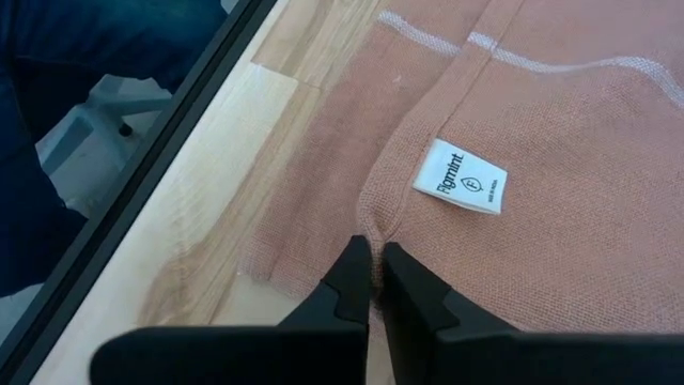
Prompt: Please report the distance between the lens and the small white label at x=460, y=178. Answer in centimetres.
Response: 13.7

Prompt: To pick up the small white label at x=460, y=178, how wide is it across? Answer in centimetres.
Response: 3.3

